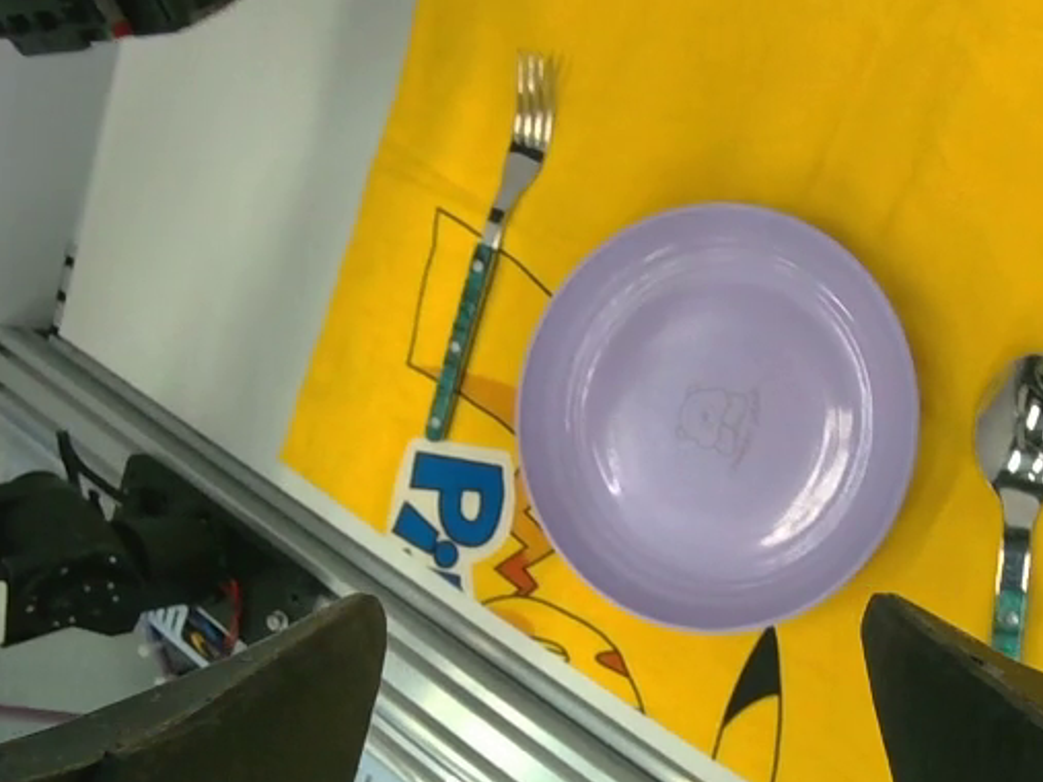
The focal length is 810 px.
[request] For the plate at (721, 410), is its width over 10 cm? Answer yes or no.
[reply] Yes
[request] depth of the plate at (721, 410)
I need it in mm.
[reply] About 394 mm
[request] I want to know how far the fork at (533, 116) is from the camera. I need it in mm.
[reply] About 430 mm
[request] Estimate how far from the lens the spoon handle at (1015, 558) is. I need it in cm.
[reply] About 34.1 cm
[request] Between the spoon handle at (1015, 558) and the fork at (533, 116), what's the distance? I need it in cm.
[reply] About 32.8 cm
